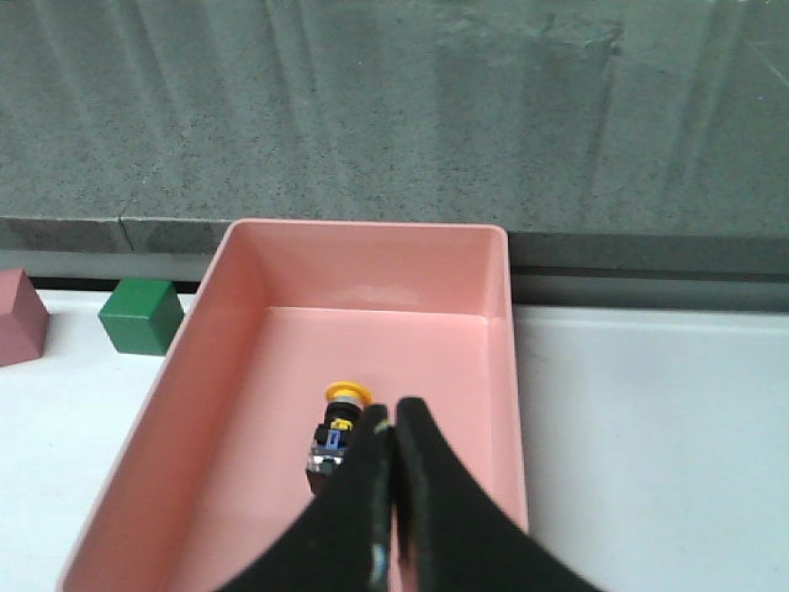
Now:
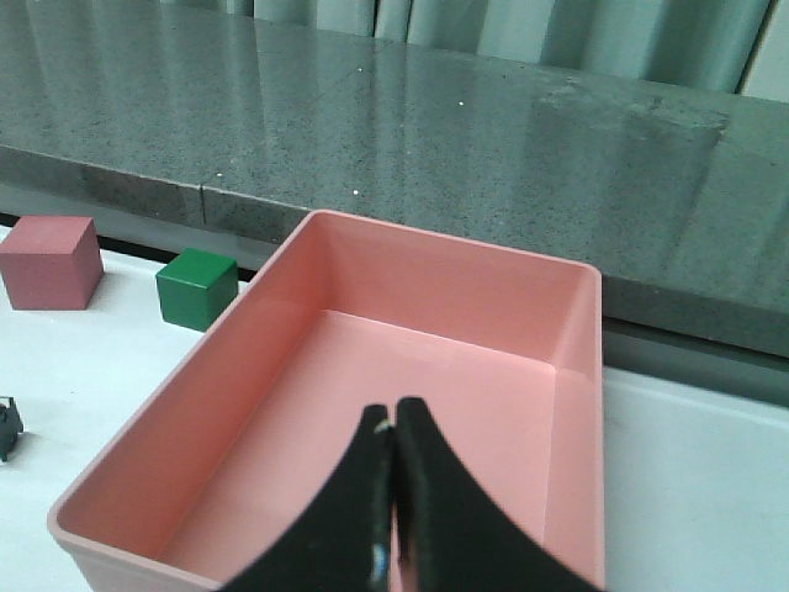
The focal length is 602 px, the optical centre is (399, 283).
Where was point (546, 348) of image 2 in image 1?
[475, 303]
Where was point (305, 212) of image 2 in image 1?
[225, 225]
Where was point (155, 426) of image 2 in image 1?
[130, 473]
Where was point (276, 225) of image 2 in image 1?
[202, 239]
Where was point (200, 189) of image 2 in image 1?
[119, 220]
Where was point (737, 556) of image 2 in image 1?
[654, 456]
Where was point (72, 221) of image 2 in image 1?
[3, 276]
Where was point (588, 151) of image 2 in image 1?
[488, 94]
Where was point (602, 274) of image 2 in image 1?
[508, 232]
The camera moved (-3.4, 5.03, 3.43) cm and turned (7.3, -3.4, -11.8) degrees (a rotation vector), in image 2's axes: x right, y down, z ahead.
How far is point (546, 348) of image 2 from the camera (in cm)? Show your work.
In image 1: (475, 303)
Lens distortion: small
Without the rotation = (475, 303) rotated by (-7.3, 3.4, 11.8) degrees = (499, 400)
Parallax in y = 400 − 348 = 52 px
Pixels from centre = 400 − 283 = 117 px
Depth = (focal length × move down − pixels from centre × move ahead) ÷ parallax = (602 × 5.03 − 117 × 3.43) ÷ 52 = (3028.06 − 401.31) ÷ 52 = 2626.75 ÷ 52 = 50.5 cm
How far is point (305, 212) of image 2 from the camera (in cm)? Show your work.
In image 1: (225, 225)
Lens distortion: small
Without the rotation = (225, 225) rotated by (-7.3, 3.4, 11.8) degrees = (271, 272)
Parallax in y = 272 − 212 = 60 px
Pixels from centre = 272 − 283 = -11 px
Depth = (focal length × move down − pixels from centre × move ahead) ÷ parallax = (602 × 5.03 − (-11) × 3.43) ÷ 60 = (3028.06 − (-37.73)) ÷ 60 = 3065.79 ÷ 60 = 51.1 cm
